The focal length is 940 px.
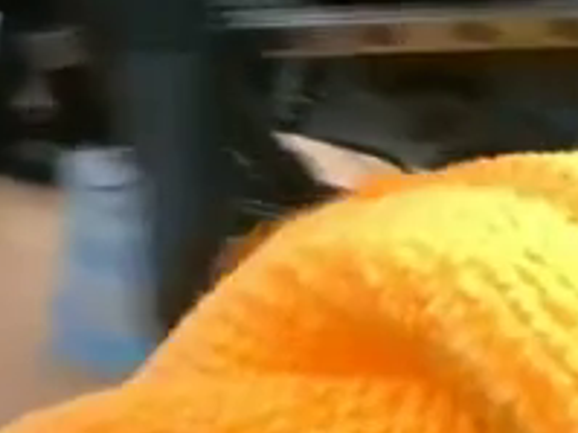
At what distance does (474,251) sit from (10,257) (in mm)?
559

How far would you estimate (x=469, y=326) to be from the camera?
0.220 ft

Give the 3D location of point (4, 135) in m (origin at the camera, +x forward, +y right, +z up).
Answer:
(0.673, -0.174, 0.052)

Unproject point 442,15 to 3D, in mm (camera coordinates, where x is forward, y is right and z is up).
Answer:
(198, 32, 42)

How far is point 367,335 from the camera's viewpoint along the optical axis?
0.240 ft

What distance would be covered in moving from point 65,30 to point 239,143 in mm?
41

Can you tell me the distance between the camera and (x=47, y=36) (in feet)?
0.696

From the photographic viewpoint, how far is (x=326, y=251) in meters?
0.077

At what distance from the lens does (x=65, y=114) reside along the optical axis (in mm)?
232

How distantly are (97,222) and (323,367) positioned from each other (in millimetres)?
412

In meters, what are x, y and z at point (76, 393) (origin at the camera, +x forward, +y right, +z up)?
(0.515, -0.101, -0.088)

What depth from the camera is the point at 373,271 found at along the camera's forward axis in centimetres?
7.3

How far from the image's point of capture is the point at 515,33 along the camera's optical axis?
19.3 cm

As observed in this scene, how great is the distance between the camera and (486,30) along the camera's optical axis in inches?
7.67

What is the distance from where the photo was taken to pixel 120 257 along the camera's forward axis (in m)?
0.485
